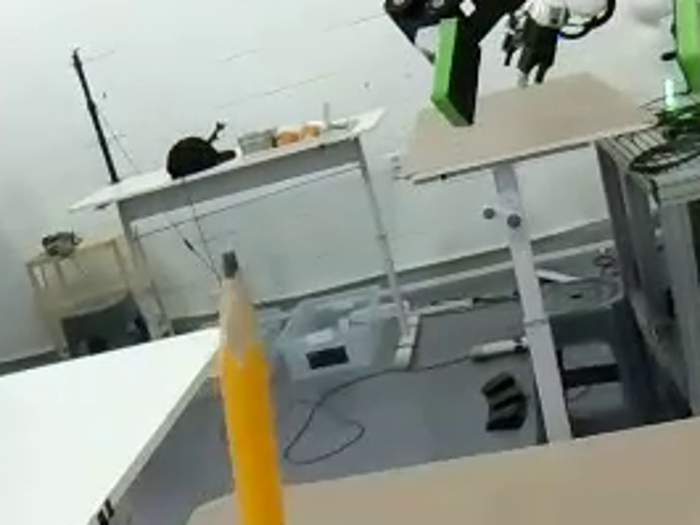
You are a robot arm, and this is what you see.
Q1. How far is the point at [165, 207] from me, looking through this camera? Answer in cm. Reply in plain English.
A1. The camera sees the point at [165, 207] at a depth of 393 centimeters.

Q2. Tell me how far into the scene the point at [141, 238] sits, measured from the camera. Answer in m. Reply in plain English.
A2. From the lens, the point at [141, 238] is about 4.35 meters away.

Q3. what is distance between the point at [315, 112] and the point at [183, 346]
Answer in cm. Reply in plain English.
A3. Measured point to point, the point at [315, 112] and the point at [183, 346] are 299 centimeters apart.

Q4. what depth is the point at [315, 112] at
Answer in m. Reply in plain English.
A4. The point at [315, 112] sits 4.18 meters from the camera.

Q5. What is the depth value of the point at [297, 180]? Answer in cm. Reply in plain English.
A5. The point at [297, 180] sits 425 centimeters from the camera.

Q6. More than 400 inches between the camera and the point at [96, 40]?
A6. no

